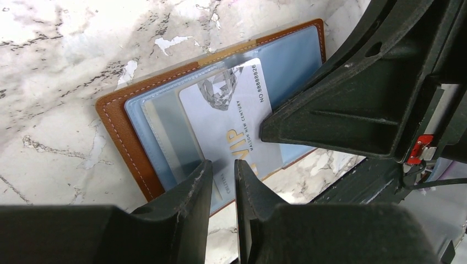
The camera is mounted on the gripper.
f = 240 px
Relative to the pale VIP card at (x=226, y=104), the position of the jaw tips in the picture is lower.
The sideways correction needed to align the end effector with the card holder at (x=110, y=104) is 2 inches left.
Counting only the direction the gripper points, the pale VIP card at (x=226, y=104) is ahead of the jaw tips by 1 inch.
